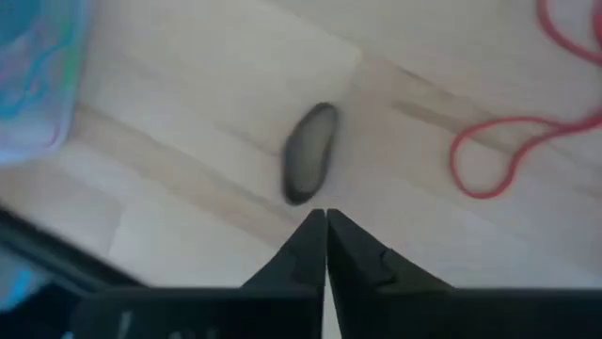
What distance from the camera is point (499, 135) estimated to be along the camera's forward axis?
14.5 centimetres

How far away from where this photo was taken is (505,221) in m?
0.153

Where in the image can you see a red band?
(509, 150)

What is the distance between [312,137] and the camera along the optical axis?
0.159m

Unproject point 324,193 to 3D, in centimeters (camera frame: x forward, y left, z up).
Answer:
(16.6, -1.4, -1.3)

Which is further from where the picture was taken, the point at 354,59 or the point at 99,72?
the point at 99,72

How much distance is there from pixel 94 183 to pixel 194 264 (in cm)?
8.0

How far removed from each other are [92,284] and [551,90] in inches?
11.26

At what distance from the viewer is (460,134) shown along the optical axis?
0.484ft

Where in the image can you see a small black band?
[308, 165]

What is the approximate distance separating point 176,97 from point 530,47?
174 millimetres

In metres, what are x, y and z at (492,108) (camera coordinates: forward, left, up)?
(0.143, -0.091, 0.028)

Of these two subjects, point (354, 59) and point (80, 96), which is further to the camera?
point (80, 96)

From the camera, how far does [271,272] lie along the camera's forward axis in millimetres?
60

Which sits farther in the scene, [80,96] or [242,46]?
[80,96]

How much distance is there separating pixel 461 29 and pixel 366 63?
44 millimetres

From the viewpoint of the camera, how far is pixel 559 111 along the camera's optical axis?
0.138m

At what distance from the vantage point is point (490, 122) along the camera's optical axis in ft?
0.473

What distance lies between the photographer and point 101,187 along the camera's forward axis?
0.188 m
